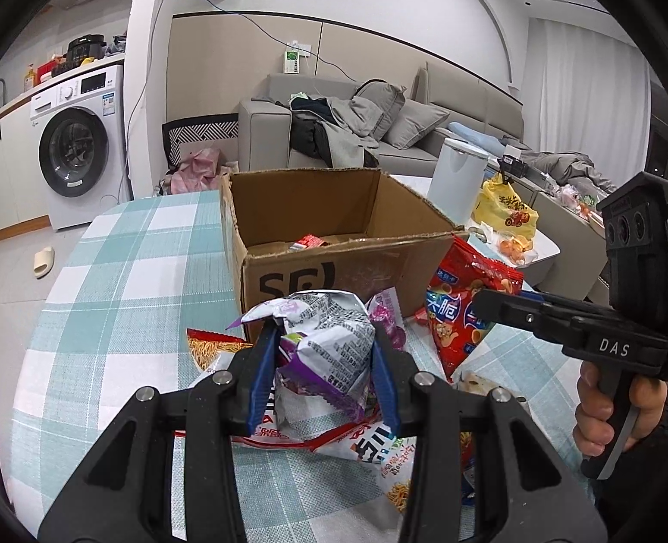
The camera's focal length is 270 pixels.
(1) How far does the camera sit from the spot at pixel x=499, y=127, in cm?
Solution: 270.2 cm
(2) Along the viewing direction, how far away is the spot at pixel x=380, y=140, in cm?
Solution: 175.2 cm
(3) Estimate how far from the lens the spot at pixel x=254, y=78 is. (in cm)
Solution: 165.2 cm
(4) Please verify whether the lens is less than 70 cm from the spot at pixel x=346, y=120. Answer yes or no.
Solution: No
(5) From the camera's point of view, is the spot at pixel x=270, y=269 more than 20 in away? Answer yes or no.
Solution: No
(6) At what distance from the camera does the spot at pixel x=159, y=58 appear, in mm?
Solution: 1026 mm
